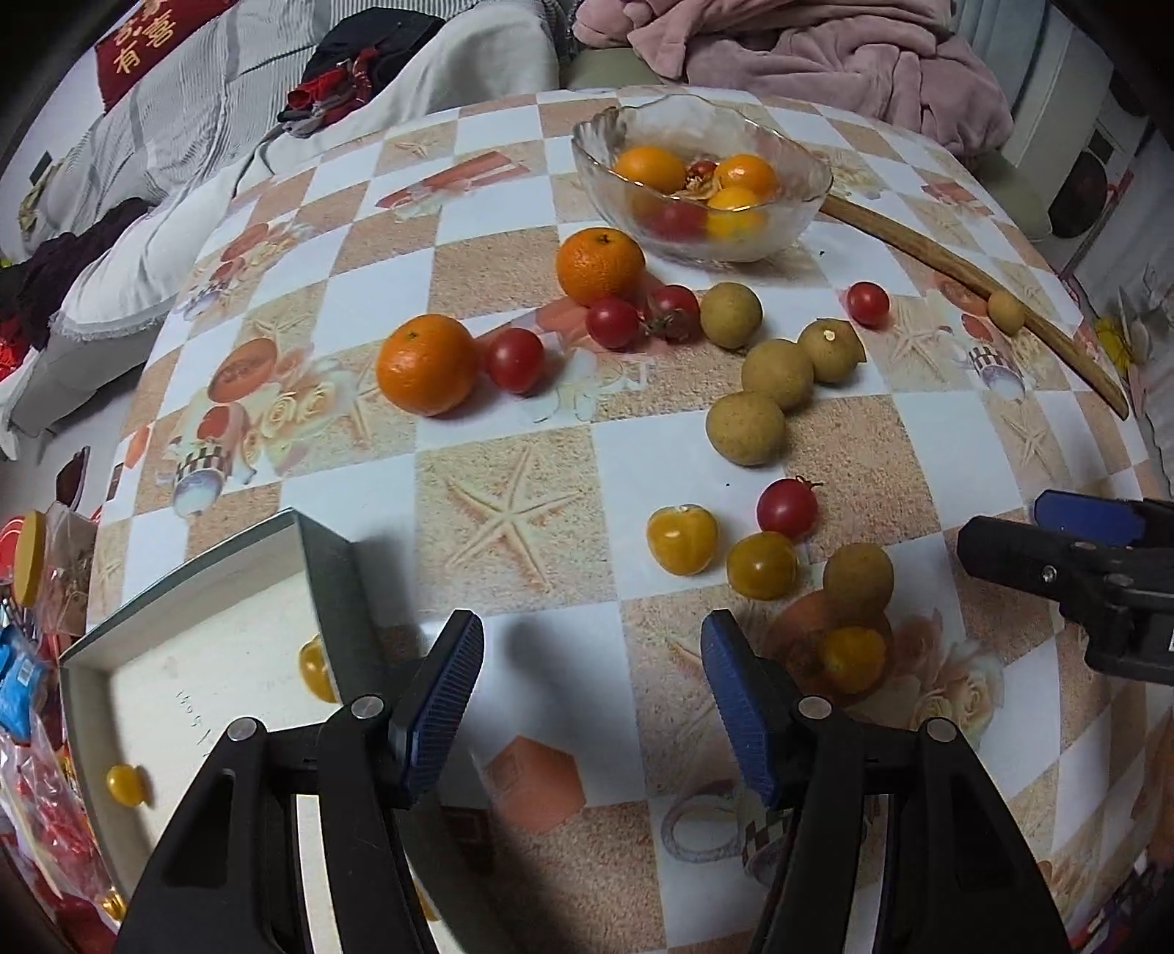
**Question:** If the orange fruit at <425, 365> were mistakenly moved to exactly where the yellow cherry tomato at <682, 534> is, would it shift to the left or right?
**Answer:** right

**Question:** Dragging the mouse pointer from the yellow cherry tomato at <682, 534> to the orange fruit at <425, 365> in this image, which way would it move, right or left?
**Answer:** left

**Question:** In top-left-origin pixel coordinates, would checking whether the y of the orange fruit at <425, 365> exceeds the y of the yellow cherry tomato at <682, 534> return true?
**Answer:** no

